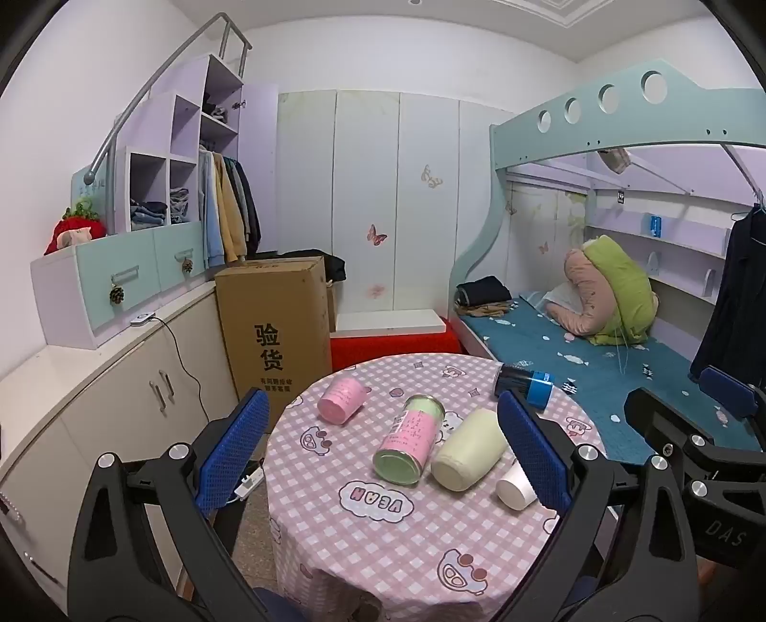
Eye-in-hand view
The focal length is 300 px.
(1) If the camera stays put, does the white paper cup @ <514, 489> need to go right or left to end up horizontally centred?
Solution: left
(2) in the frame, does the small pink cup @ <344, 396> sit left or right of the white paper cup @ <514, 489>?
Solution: left
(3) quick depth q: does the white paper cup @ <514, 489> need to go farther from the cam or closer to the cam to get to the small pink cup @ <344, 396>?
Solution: farther
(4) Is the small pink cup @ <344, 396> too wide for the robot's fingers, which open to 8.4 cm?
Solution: No
